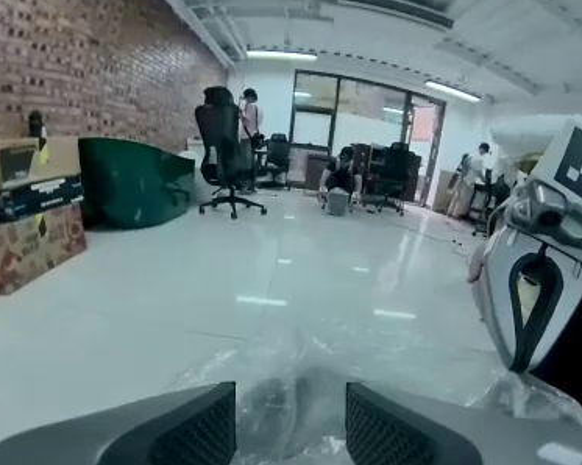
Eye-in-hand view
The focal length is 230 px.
Looking through the camera, point (175, 241) is about 148cm away.
Along the camera's viewing axis, point (170, 177) is 185cm out.
From where the picture was taken, point (342, 183) is about 300cm away.
Relative to the camera, point (236, 280) sits at a depth of 106cm.
